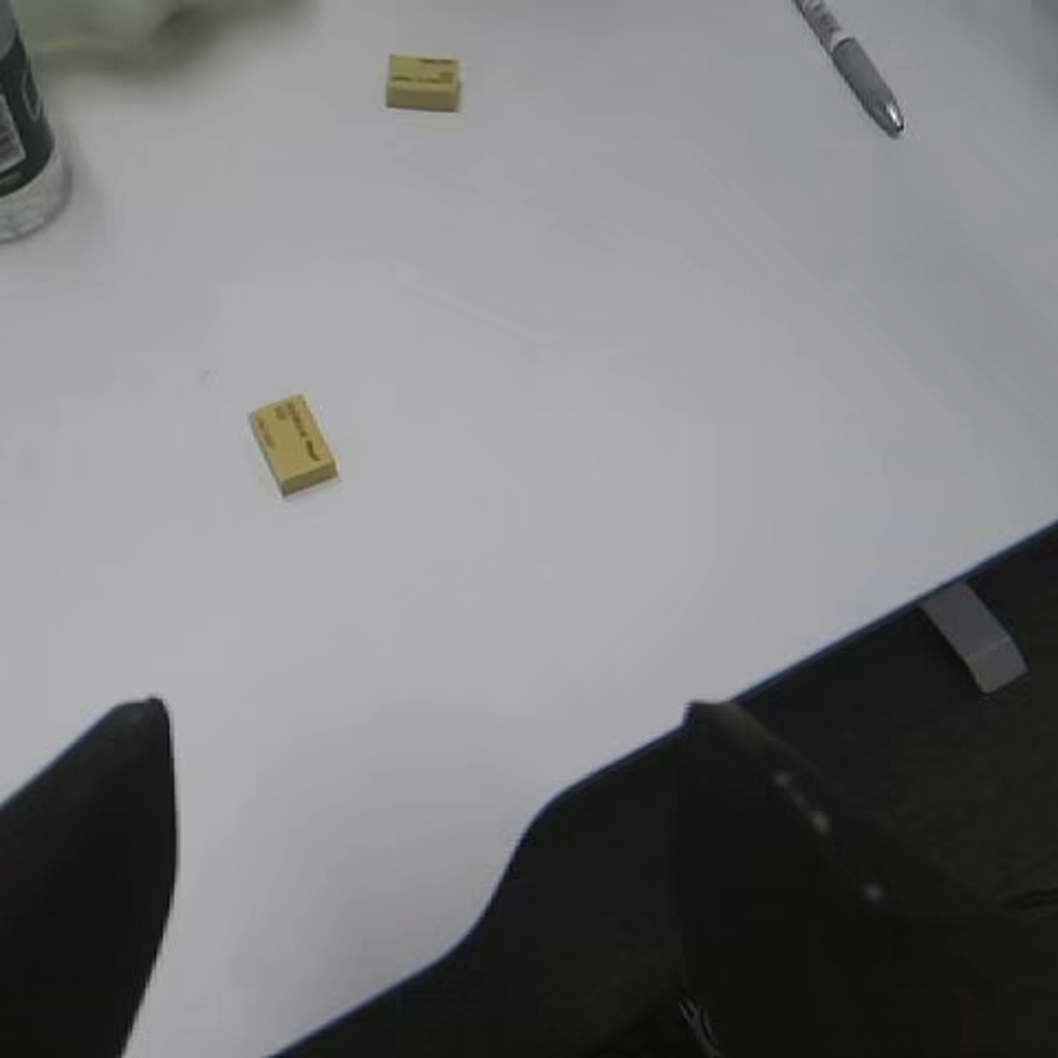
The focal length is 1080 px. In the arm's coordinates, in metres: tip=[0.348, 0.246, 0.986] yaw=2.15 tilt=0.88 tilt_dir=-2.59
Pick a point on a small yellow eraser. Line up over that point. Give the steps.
Small yellow eraser: pixel (287, 428)
Where the gripper would land: (383, 977)
Error right in the picture: about -0.037 m
Error up in the picture: about 0.177 m
Picture right, in the arm's axes = (cos(yaw), sin(yaw)) = (cos(2.15), sin(2.15)) = (-0.547, 0.837)
Picture up, in the arm's axes = (-sin(yaw), cos(yaw)) = (-0.837, -0.547)
Move = error right * picture right + error up * picture up = -0.037 * (-0.547, 0.837) + 0.177 * (-0.837, -0.547) = (-0.128, -0.128) m
Goal = tip + move = (0.348, 0.246) + (-0.128, -0.128) = (0.220, 0.118) m
Length of the move = sqrt((-0.128)^2 + (-0.128)^2) = 0.181 m
Already lined up (within 0.02 m)? 0.181 >= 0.02, so no
